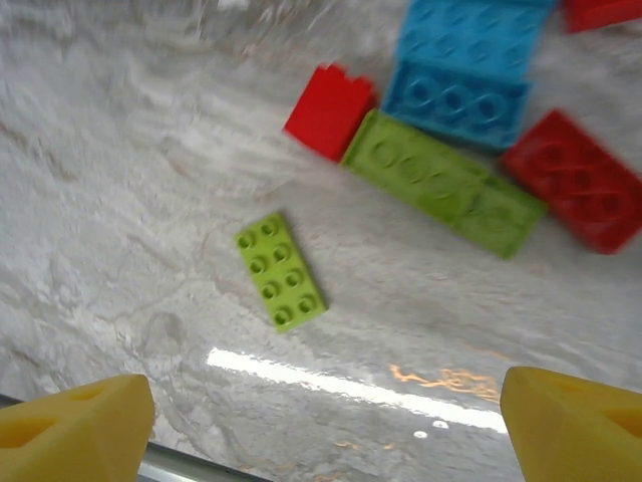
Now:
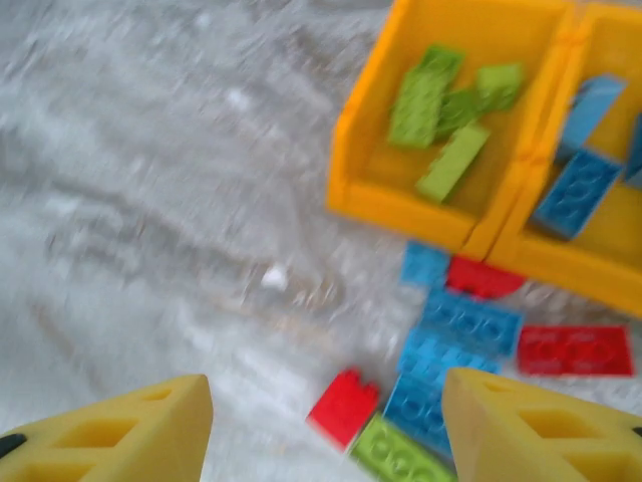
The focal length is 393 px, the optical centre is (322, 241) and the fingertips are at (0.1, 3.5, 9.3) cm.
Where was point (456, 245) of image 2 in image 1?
out of view
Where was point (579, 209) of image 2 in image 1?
out of view
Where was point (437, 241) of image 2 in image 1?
out of view
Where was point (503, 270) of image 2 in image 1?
out of view
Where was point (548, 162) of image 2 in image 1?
out of view
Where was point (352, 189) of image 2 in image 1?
out of view
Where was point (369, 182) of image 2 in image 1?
out of view
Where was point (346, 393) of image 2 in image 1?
[329, 92]
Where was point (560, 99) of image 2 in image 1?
out of view
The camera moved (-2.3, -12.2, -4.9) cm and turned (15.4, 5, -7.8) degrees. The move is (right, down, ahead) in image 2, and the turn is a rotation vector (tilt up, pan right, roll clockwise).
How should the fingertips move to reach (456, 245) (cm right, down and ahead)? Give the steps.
In image 1: out of view, so can't triangulate
Estimated depth ≈ 27.0 cm
Right of the camera = (x − centre x) × depth / focal length = (456 − 322) × 27.0 / 393 = 9.2 cm
Down from the camera = (y − centre y) × depth / focal length = (245 − 241) × 27.0 / 393 = 0.3 cm
Offset = (right, down, depth) − fingertips = (9.2, 0.3, 27.0) − (0.1, 3.5, 9.3) = (9.1, -3.2, 17.7) cm
Between the fingers? no
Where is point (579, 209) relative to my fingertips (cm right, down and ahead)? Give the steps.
In image 1: out of view, so can't triangulate
Estimated depth ≈ 27.1 cm
Right of the camera ≈ 17.9 cm
Down from the camera ≈ -2.2 cm
Offset = (right, down, depth) − fingertips = (17.9, -2.2, 27.1) − (0.1, 3.5, 9.3) = (17.8, -5.7, 17.8) cm
Between the fingers? no
